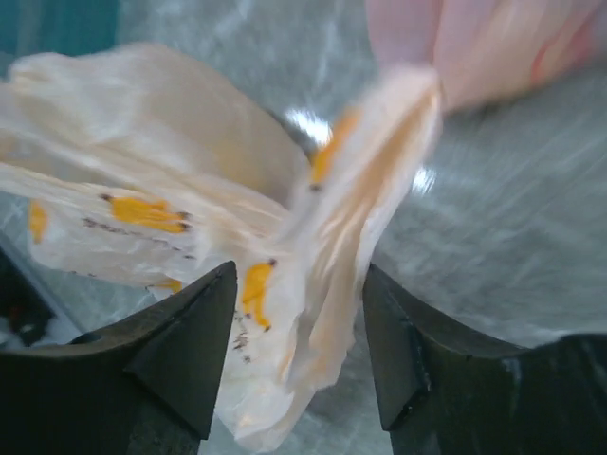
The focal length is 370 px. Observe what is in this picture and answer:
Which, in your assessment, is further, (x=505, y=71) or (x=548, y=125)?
(x=548, y=125)

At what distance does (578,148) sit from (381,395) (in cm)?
24.5

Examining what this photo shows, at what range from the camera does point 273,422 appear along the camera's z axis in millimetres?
246

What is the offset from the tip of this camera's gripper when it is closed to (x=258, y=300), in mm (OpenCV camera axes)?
(-26, 26, 74)

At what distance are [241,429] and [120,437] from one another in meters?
0.224

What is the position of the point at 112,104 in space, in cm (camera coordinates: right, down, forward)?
(-11.5, -7.0, 21.5)

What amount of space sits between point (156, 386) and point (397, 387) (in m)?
0.054

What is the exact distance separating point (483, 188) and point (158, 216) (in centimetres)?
23.4

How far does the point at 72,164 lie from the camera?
225mm

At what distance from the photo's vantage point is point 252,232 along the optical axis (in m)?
0.220

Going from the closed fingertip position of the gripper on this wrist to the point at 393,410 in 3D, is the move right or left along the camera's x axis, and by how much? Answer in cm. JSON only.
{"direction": "right", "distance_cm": 2.6}

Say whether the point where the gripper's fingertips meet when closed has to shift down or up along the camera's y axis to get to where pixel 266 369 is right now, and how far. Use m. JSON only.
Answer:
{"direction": "down", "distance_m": 0.071}

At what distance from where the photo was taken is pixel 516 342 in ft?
0.883

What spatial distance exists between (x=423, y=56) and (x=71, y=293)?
0.518 m

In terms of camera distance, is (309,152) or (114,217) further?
(309,152)

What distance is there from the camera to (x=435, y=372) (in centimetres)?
6.1

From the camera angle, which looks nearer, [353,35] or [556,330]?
[556,330]

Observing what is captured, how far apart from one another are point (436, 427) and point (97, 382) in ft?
0.187

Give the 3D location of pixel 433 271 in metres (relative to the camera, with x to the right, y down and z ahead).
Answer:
(0.098, 0.037, 0.297)

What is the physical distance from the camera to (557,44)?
20.7 centimetres

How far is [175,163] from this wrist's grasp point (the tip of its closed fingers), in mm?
111

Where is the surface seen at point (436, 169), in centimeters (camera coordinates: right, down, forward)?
(10.1, -4.5, 30.0)

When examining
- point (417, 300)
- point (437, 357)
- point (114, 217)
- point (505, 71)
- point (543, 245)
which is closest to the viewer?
point (437, 357)

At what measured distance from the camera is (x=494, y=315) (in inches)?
10.87

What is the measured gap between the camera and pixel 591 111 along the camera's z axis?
0.256 meters

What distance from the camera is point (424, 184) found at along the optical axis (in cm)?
30.3

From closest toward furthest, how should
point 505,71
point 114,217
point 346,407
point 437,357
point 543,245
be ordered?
point 437,357
point 505,71
point 114,217
point 543,245
point 346,407
